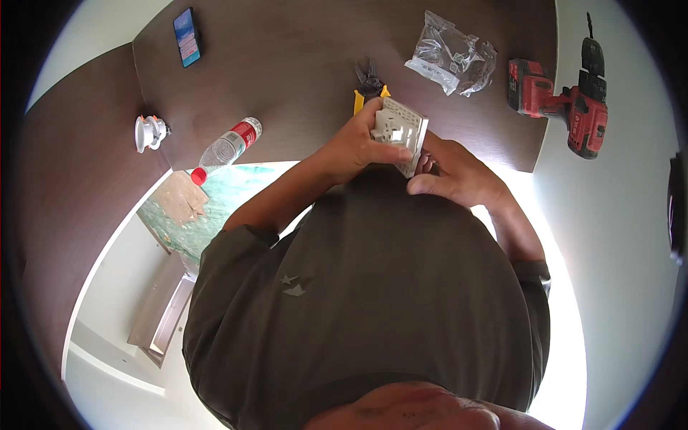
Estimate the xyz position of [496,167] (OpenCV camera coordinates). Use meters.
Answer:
(0.358, -0.101, 0.444)

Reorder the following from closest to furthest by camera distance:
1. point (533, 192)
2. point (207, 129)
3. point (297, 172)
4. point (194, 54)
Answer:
point (297, 172)
point (194, 54)
point (533, 192)
point (207, 129)

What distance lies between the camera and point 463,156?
238mm

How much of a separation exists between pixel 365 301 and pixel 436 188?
0.145 meters

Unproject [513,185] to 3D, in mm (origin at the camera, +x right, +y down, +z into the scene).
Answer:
(405, -56, 431)

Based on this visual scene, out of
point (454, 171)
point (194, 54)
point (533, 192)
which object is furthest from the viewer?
point (533, 192)

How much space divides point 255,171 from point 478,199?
1694 millimetres

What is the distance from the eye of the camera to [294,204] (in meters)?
0.322

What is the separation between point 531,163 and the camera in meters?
0.406

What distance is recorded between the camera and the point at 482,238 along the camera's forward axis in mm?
253

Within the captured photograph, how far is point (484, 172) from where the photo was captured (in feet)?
0.786

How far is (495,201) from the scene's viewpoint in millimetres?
233

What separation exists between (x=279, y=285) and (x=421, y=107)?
1.335 ft

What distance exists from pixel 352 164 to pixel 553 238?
46.3 cm

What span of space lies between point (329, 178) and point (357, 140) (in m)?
0.065

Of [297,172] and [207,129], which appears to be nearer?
[297,172]

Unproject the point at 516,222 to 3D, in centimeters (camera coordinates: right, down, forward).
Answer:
(23.6, 1.9, 24.4)

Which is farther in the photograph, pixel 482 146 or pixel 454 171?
pixel 482 146

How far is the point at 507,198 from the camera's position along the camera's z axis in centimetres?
23.7

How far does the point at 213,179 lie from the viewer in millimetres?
1750

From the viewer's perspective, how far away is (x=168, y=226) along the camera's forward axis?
2804 mm

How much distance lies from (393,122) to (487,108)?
29.1cm
